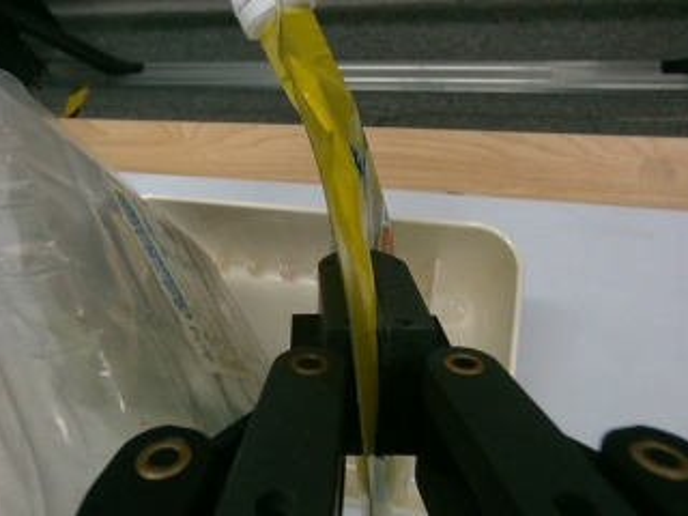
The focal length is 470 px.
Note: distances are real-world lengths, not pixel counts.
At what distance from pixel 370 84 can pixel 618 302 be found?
1.00 metres

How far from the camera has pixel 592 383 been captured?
0.29 m

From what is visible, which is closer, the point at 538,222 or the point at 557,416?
the point at 557,416

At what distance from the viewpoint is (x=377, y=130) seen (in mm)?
402

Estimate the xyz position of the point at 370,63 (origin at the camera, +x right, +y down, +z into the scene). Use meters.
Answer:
(0.068, -0.503, 1.210)

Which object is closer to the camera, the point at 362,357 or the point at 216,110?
the point at 362,357

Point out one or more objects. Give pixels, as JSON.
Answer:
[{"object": "yellow pouch", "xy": [334, 151]}]

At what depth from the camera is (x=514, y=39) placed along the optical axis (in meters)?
1.18

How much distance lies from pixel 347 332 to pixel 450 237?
0.18 metres

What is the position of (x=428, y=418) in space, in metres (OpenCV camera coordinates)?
(0.013, 0.026, 0.075)

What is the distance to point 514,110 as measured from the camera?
3.635 feet

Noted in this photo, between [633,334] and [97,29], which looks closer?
[633,334]

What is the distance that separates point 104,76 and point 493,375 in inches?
61.68

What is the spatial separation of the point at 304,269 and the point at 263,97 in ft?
3.32

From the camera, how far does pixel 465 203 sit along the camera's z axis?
13.61 inches

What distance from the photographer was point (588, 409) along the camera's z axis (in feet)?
0.93

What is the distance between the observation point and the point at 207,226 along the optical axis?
0.970 ft

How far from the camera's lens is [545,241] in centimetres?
32.6
